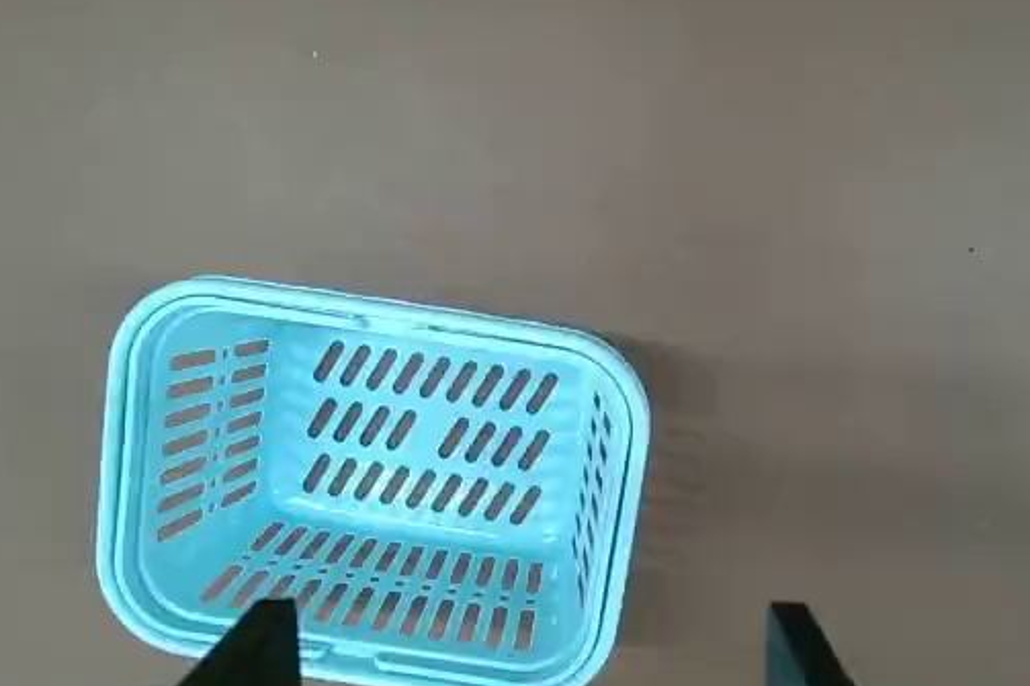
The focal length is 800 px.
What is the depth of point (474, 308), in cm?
63.6
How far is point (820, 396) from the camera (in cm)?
63.8
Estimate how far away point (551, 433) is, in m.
0.645
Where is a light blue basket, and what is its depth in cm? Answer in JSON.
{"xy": [418, 469], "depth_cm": 65.1}
